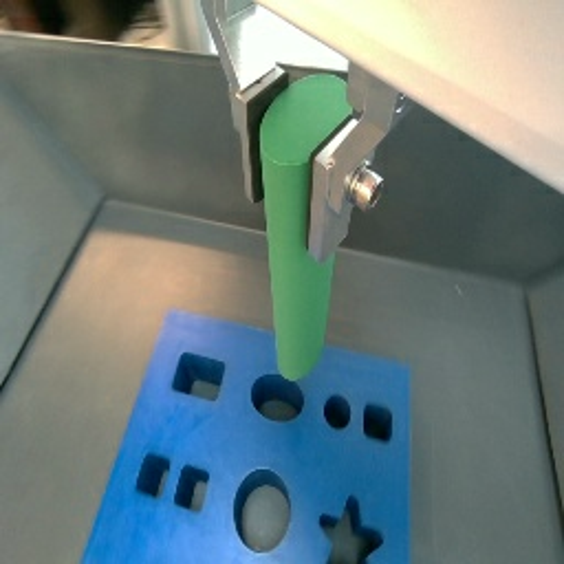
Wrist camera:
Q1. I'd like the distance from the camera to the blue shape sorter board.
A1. That's 28.9 cm.

